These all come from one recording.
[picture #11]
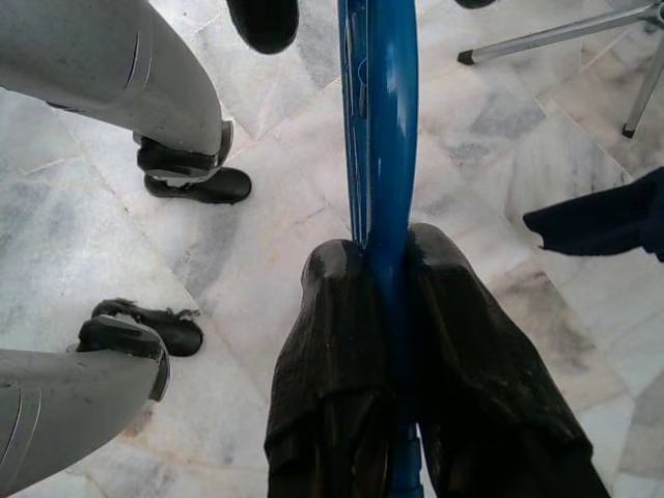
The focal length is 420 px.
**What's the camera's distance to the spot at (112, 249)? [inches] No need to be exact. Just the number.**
29

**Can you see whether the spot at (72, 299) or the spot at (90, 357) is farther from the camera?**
spot at (72, 299)

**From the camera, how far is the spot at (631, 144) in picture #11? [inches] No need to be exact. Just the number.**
38

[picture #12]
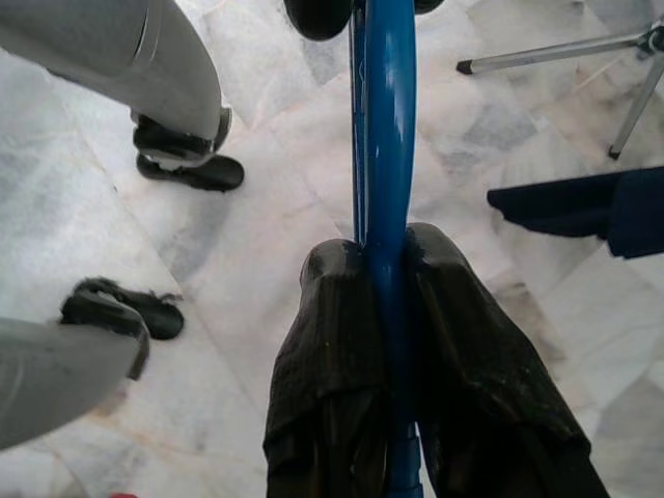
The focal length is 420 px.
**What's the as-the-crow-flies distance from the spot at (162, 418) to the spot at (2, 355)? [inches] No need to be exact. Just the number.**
21

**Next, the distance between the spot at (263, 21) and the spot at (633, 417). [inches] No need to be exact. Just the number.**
47

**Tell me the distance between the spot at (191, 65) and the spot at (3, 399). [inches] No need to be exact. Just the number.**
10

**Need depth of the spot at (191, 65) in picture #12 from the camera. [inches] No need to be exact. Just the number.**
12

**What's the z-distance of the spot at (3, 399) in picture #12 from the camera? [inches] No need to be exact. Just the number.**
10

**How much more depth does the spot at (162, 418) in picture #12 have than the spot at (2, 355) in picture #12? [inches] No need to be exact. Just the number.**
19

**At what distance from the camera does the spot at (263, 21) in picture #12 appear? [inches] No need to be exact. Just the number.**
33

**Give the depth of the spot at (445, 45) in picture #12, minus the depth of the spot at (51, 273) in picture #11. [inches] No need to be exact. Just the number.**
8

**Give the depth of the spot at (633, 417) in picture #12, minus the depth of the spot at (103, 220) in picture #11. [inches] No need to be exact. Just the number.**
8

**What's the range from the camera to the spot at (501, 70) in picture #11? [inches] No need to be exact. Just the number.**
37

